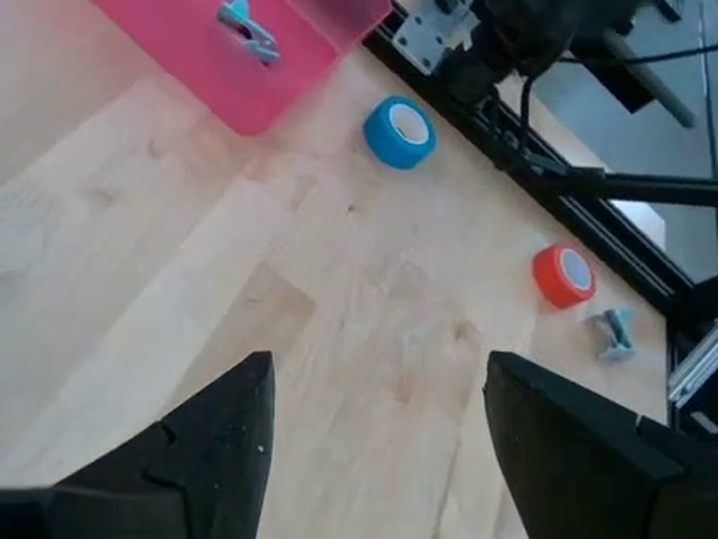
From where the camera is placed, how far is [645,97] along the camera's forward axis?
812 mm

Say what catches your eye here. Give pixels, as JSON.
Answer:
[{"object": "staple remover", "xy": [246, 29]}]

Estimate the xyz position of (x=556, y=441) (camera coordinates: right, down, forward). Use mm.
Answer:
(29, 25, 80)

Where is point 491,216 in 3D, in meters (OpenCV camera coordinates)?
(0.126, -0.050, 0.528)

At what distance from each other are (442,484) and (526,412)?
0.990 ft

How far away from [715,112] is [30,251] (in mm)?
4605

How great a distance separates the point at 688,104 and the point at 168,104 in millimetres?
723

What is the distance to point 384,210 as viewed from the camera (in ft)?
1.463

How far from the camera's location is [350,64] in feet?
1.659

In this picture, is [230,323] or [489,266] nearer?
[230,323]

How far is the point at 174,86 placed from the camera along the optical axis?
380 mm

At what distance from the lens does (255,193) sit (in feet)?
1.244

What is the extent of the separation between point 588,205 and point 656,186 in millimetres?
75

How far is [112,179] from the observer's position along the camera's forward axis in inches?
12.70

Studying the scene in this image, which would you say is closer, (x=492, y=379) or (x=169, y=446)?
(x=169, y=446)

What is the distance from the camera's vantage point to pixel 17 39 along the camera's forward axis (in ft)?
1.068

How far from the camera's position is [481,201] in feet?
1.729

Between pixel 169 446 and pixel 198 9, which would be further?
pixel 198 9
